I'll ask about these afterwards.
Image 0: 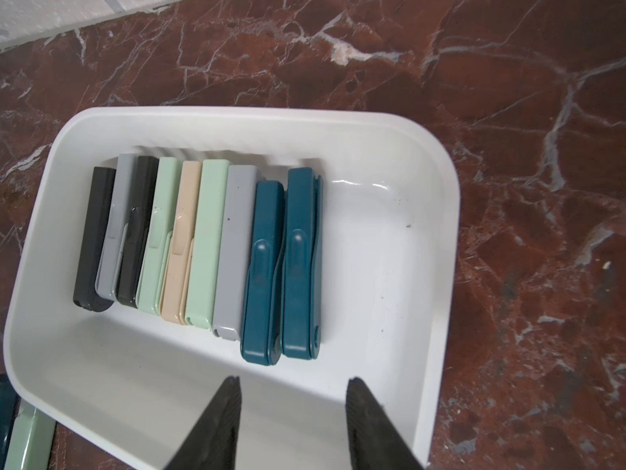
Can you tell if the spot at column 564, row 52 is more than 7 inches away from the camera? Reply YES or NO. YES
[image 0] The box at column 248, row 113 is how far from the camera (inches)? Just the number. 7.6
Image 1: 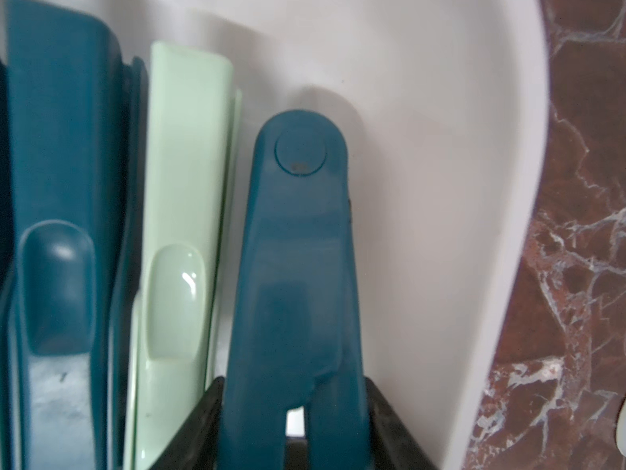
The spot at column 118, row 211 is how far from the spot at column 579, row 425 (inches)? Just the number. 13.4
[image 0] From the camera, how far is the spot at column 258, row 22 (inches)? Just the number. 11.5
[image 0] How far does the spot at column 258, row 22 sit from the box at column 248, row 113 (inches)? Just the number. 6.5
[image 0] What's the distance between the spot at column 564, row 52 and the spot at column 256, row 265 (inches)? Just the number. 11.1
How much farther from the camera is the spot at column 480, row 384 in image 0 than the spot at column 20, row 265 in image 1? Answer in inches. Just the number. 5.7
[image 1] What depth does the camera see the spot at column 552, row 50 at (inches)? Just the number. 6.1
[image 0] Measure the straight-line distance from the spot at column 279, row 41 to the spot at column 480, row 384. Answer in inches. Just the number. 13.3
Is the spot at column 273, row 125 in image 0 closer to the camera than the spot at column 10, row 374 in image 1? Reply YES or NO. NO
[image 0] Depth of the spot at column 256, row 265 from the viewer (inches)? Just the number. 8.6
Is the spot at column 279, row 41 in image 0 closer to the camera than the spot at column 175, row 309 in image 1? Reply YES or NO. NO
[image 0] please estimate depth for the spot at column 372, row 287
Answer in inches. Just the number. 8.9
